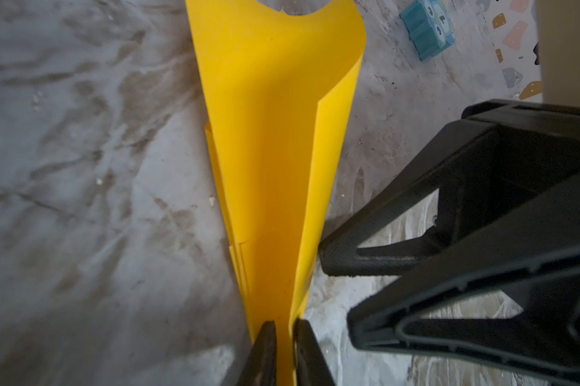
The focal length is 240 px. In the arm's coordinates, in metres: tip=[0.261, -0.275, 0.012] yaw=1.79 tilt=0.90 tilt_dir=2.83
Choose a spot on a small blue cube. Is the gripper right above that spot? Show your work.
Small blue cube: at (426, 18)
Where the gripper would land: (282, 338)
Offset right in the image ≈ 0.149 m
Offset up in the image ≈ 0.236 m
Image right, in the arm's axes = (cos(yaw), sin(yaw)) = (cos(1.79), sin(1.79)) = (-0.217, 0.976)
Image up, in the arm's axes = (-sin(yaw), cos(yaw)) = (-0.976, -0.217)
Move = offset right * image right + offset up * image up = 0.149 * (-0.217, 0.976) + 0.236 * (-0.976, -0.217) = (-0.263, 0.094) m
Target = tip + move = (0.261, -0.275) + (-0.263, 0.094) = (-0.002, -0.181) m
Length of the move = sqrt((-0.263)^2 + 0.094^2) = 0.279 m
Lined up (within 0.02 m)? 0.279 >= 0.02, so no
